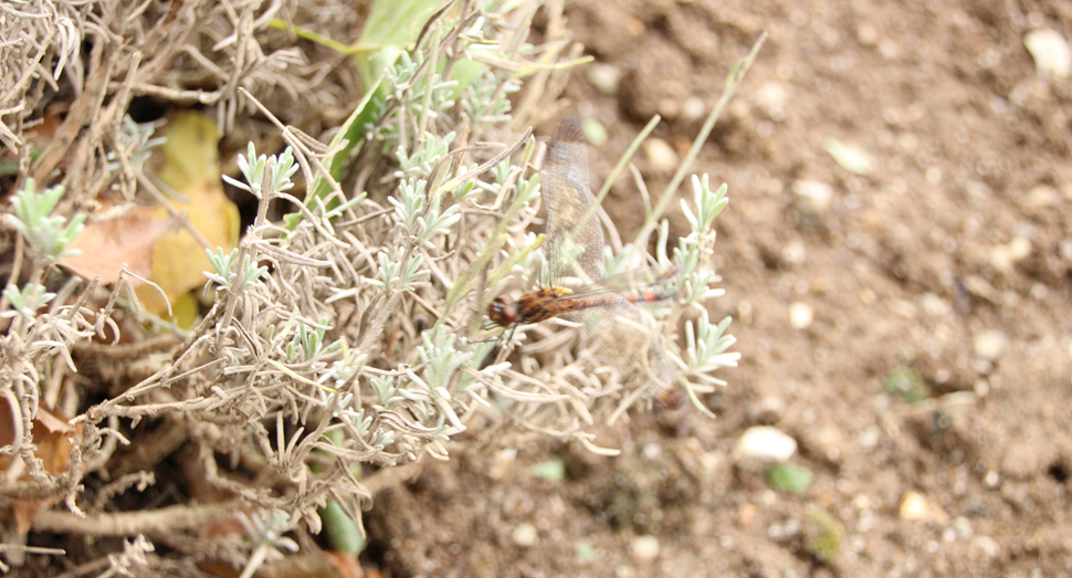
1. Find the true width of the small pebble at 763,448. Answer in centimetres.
Close to 1.0 centimetres.
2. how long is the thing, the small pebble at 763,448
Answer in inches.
0.6 inches.
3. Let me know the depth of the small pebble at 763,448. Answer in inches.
About 10.3 inches.
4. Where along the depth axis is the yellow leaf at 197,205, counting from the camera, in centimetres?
I'd estimate 20.5 centimetres.
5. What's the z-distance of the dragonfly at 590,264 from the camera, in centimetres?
It's about 20.1 centimetres away.
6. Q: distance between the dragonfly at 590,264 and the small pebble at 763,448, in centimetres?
Just about 8.5 centimetres.
